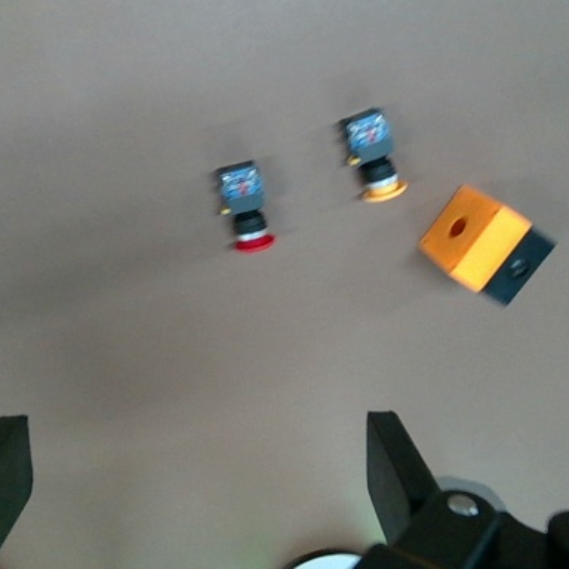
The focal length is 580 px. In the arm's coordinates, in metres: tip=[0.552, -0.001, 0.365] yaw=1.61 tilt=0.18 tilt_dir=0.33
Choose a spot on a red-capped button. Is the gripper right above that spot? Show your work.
Red-capped button: at (245, 208)
Spot straight below the gripper: (198, 165)
Offset right in the picture ≈ 0.040 m
Offset up in the picture ≈ -0.033 m
Picture right, in the arm's axes = (cos(yaw), sin(yaw)) = (cos(1.61), sin(1.61)) = (-0.039, 0.999)
Picture up, in the arm's axes = (-sin(yaw), cos(yaw)) = (-0.999, -0.039)
Move = offset right × picture right + offset up × picture up = 0.040 × (-0.039, 0.999) + (-0.033) × (-0.999, -0.039) = (0.031, 0.041) m
Target = tip + move = (0.552, -0.001) + (0.031, 0.041) = (0.583, 0.040) m
Length of the move = √(0.031² + 0.041²) = 0.051 m
Lined up (within 0.02 m)? 0.051 ≥ 0.02, so no
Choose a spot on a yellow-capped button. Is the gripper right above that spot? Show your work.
Yellow-capped button: at (372, 154)
Spot straight below the gripper: (198, 165)
Offset right in the picture ≈ 0.152 m
Offset up in the picture ≈ 0.012 m
Picture right, in the arm's axes = (cos(yaw), sin(yaw)) = (cos(1.61), sin(1.61)) = (-0.039, 0.999)
Picture up, in the arm's axes = (-sin(yaw), cos(yaw)) = (-0.999, -0.039)
Move = offset right × picture right + offset up × picture up = 0.152 × (-0.039, 0.999) + 0.012 × (-0.999, -0.039) = (-0.018, 0.151) m
Target = tip + move = (0.552, -0.001) + (-0.018, 0.151) = (0.534, 0.150) m
Length of the move = √((-0.018)² + 0.151²) = 0.152 m
Lined up (within 0.02 m)? 0.152 ≥ 0.02, so no
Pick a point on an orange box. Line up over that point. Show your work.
Orange box: at (482, 239)
Spot straight below the gripper: (198, 165)
Offset right in the picture ≈ 0.237 m
Offset up in the picture ≈ -0.053 m
Picture right, in the arm's axes = (cos(yaw), sin(yaw)) = (cos(1.61), sin(1.61)) = (-0.039, 0.999)
Picture up, in the arm's axes = (-sin(yaw), cos(yaw)) = (-0.999, -0.039)
Move = offset right × picture right + offset up × picture up = 0.237 × (-0.039, 0.999) + (-0.053) × (-0.999, -0.039) = (0.044, 0.239) m
Target = tip + move = (0.552, -0.001) + (0.044, 0.239) = (0.596, 0.238) m
Length of the move = √(0.044² + 0.239²) = 0.243 m
Already lined up (within 0.02 m)? 0.243 ≥ 0.02, so no
